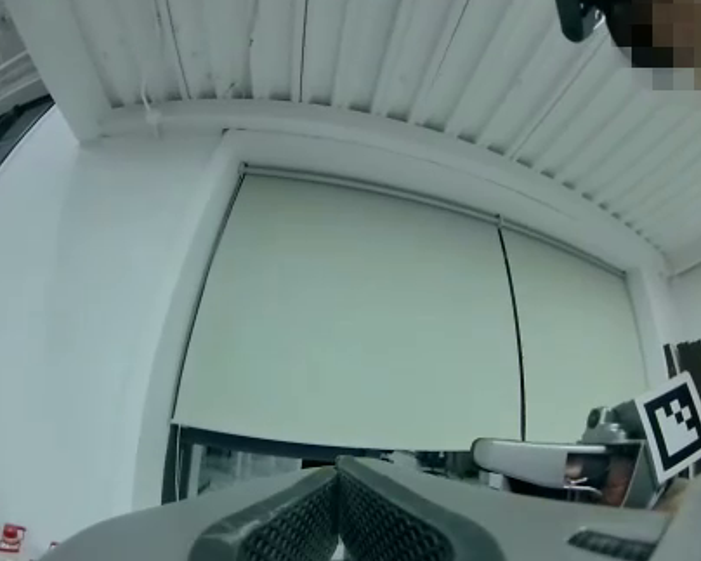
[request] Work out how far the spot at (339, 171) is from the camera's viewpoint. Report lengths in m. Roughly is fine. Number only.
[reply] 1.5
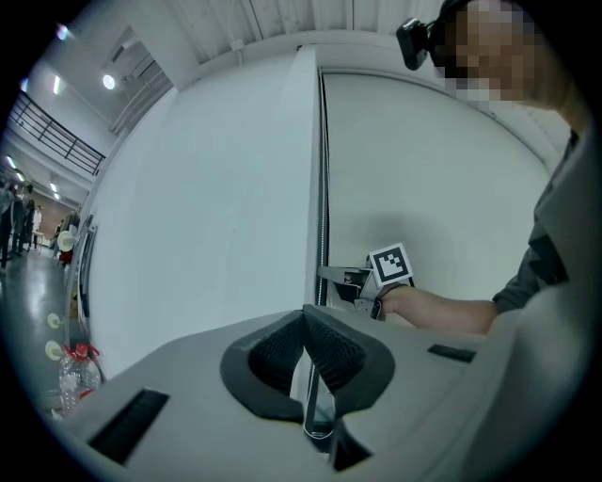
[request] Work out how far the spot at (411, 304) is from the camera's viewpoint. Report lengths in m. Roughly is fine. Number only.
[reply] 0.2
